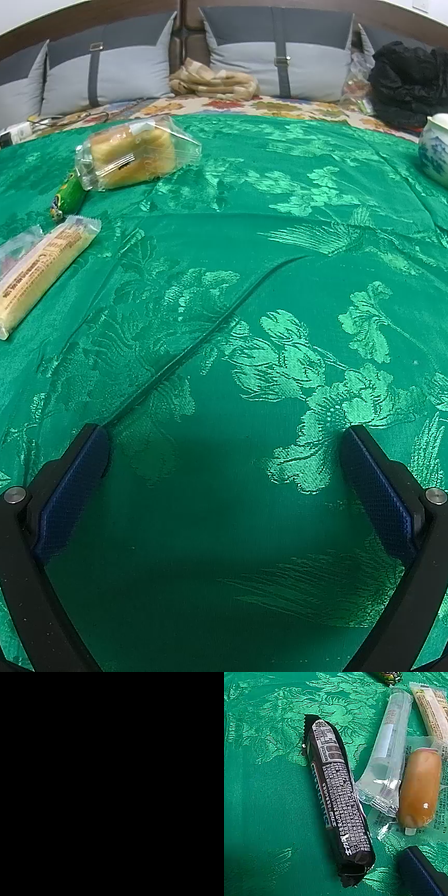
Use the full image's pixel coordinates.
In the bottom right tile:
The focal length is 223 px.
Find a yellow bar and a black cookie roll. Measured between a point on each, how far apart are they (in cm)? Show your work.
Yellow bar: at (438, 717), depth ≈ 16.1 cm
Black cookie roll: at (337, 800), depth ≈ 11.1 cm
Gap in the image plane ≈ 12.0 cm
Depth gap = 16.1 - 11.1 = 5.0 cm
Distance = √(gap in the image plane² + depth gap²) = √(12.0² + 5.0²) = 13.0 cm
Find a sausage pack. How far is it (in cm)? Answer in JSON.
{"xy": [420, 789], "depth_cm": 11.5}
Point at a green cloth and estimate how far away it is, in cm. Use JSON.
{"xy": [236, 789], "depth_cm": 13.8}
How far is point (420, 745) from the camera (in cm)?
15.9
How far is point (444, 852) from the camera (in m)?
0.110
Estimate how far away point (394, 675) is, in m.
0.205
